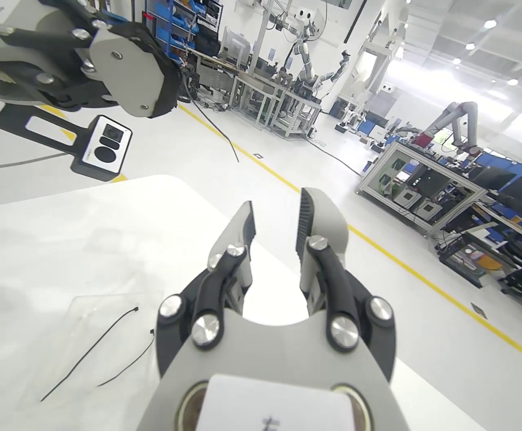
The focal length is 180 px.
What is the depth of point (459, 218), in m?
2.47
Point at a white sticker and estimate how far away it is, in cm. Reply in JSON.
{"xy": [236, 403], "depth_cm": 4.2}
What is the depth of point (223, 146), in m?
2.38
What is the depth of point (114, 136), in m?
0.21
